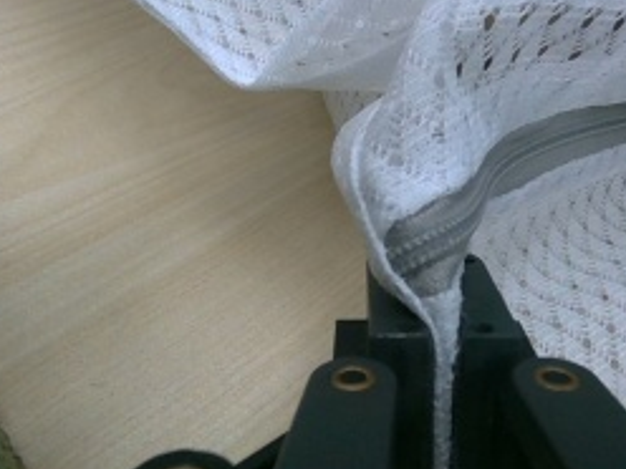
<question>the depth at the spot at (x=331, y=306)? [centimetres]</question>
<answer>Close to 16.7 centimetres.</answer>
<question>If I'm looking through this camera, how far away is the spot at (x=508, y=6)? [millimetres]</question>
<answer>Approximately 99 millimetres.</answer>
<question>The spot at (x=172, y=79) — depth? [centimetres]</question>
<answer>Approximately 21.4 centimetres.</answer>
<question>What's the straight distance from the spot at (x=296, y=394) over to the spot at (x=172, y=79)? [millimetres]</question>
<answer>That's roughly 129 millimetres.</answer>
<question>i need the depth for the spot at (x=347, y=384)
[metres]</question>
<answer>The depth is 0.072 metres.</answer>
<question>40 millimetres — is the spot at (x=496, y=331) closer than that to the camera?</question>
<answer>no</answer>
